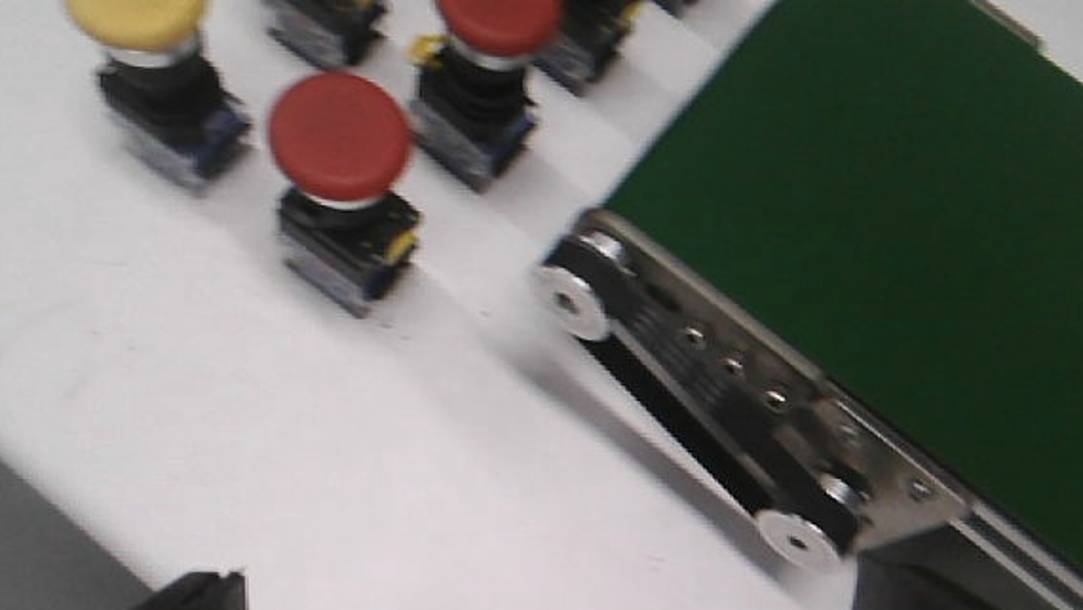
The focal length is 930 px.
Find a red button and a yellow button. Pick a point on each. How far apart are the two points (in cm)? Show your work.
Red button: pixel (341, 133), depth ≈ 25.0 cm
Yellow button: pixel (145, 29), depth ≈ 25.0 cm
Offset across the image ≈ 5.9 cm
Depth offset = 25.0 − 25.0 = 0.0 cm
Distance = √(offset across the image² + depth offset²) = √(5.9² + 0.0²) = 5.9 cm
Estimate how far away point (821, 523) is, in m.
0.270
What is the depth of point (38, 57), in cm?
32.2
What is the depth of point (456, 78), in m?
0.298
